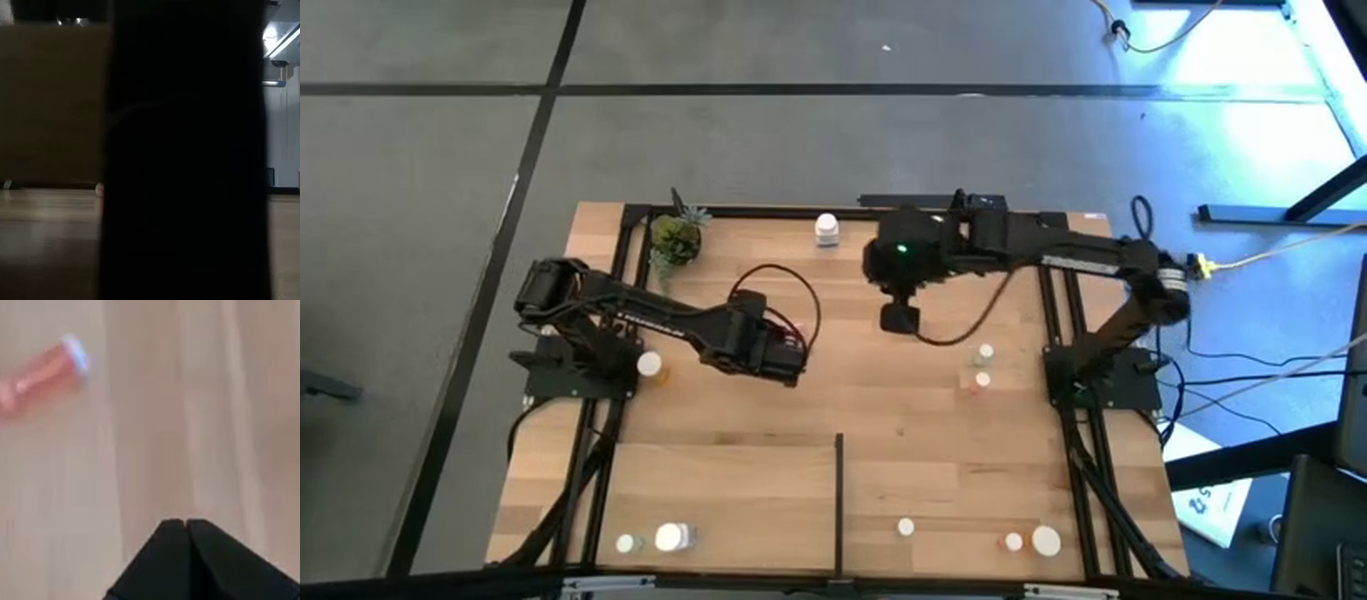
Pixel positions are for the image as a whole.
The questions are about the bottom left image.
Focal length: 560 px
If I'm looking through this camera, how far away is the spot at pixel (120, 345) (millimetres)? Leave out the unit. 377
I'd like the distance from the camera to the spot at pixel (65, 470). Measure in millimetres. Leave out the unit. 349
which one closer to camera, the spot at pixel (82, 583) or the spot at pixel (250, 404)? spot at pixel (82, 583)
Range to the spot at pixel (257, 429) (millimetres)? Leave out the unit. 384
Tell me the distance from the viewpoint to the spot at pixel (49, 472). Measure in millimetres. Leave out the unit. 347
